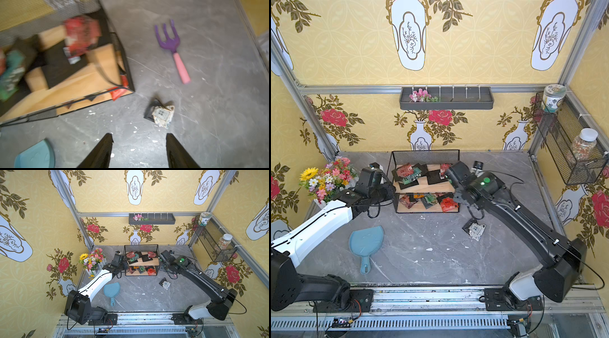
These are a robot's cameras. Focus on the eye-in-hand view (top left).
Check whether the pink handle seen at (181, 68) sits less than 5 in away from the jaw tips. No.
